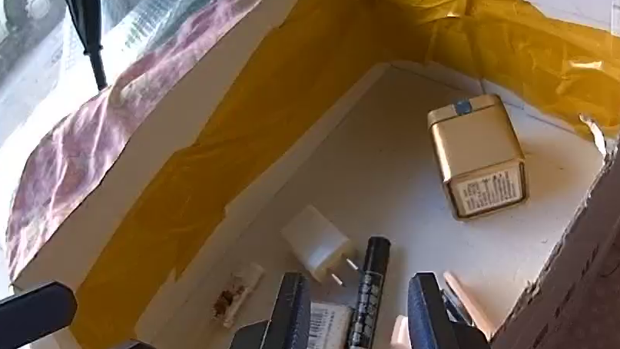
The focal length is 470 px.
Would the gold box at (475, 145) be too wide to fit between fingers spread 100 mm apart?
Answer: No.
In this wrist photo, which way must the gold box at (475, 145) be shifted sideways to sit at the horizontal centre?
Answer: Left.
